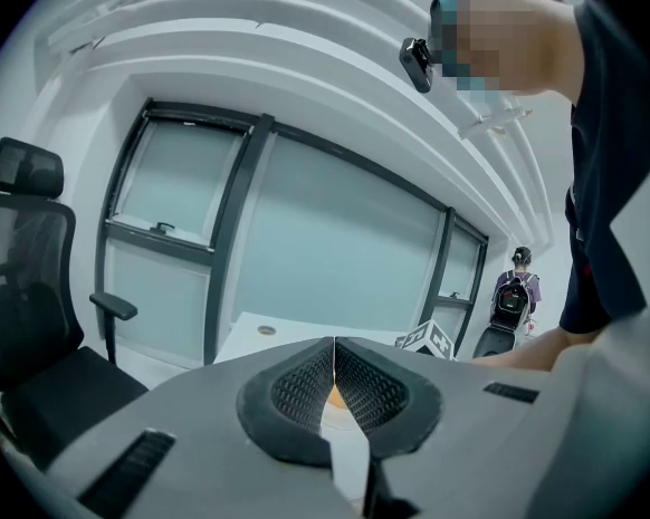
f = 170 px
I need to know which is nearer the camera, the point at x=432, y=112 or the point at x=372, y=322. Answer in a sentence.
Between the point at x=432, y=112 and the point at x=372, y=322, the one that comes first in depth is the point at x=432, y=112.
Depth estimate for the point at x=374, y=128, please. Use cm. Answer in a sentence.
The z-distance from the camera to the point at x=374, y=128 is 76.4 centimetres.
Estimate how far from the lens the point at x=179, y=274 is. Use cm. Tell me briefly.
The point at x=179, y=274 is at a depth of 87.8 centimetres.
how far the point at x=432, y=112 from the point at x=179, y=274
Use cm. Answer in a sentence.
Between the point at x=432, y=112 and the point at x=179, y=274, the distance is 185.5 centimetres.
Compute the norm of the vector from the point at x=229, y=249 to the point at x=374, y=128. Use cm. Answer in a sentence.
The estimated distance from the point at x=374, y=128 to the point at x=229, y=249 is 106.2 centimetres.
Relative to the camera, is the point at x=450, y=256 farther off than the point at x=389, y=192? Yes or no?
yes
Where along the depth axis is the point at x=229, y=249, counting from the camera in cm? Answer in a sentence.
The distance between the lens and the point at x=229, y=249 is 89.3 centimetres.
